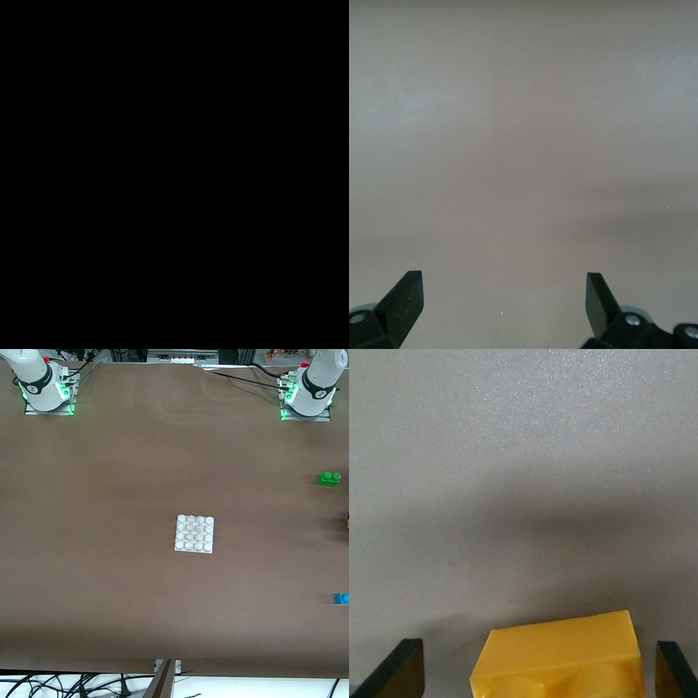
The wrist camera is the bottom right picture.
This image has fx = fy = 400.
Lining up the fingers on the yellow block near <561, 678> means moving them 9 mm to the right and 0 mm down.
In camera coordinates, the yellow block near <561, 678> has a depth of 142 mm.
